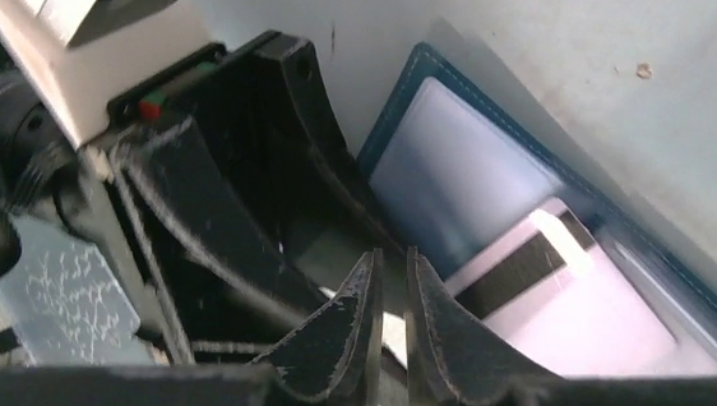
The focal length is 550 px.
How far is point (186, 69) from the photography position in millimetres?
173

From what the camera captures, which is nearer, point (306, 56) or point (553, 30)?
point (553, 30)

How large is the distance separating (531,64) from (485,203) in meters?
0.046

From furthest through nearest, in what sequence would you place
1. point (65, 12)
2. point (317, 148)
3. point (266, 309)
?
point (317, 148), point (266, 309), point (65, 12)

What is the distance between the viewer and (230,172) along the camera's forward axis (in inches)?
7.43

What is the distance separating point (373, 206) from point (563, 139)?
7.1 centimetres

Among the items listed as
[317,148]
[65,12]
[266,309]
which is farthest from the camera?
[317,148]

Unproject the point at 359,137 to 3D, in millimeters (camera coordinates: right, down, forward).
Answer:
(1, -26, 222)

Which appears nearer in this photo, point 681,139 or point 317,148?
point 681,139

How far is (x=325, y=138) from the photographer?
0.196 m

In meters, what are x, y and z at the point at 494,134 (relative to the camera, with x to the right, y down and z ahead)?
(0.042, -0.021, 0.167)

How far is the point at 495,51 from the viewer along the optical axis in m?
0.171

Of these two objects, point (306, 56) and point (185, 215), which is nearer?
point (185, 215)

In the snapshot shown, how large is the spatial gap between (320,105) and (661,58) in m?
0.110

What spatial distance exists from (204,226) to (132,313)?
321 millimetres

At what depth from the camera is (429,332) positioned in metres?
0.090

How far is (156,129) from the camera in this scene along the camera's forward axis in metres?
0.149

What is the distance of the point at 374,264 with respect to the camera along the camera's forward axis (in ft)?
0.430

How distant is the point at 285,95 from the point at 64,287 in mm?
441

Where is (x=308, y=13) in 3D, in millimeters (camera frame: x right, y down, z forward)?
(-20, -75, 220)

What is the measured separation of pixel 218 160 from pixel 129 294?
0.053m

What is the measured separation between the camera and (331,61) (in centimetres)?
21.9

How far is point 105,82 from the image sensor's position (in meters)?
0.156
